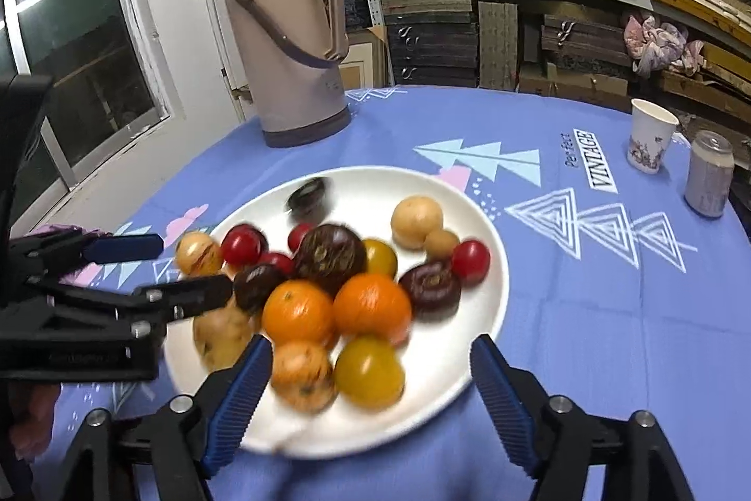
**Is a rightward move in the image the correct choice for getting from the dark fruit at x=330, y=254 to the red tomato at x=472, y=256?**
yes

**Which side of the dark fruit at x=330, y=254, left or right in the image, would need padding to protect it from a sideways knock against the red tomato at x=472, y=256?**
right

